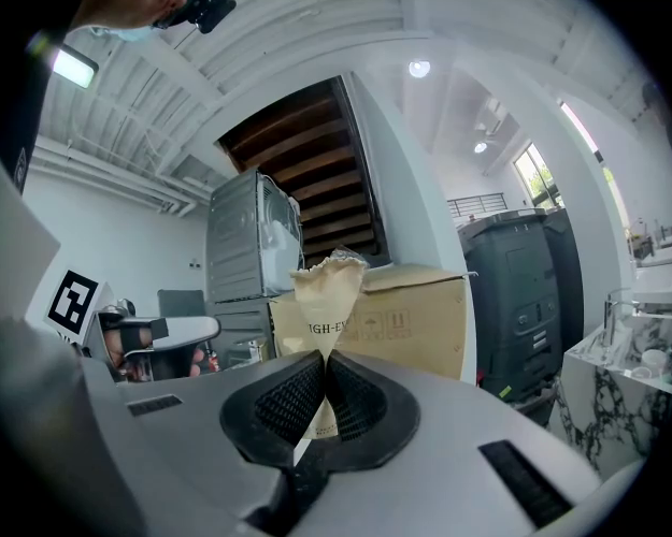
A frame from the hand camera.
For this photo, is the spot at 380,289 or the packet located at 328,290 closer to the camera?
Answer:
The packet located at 328,290 is closer to the camera.
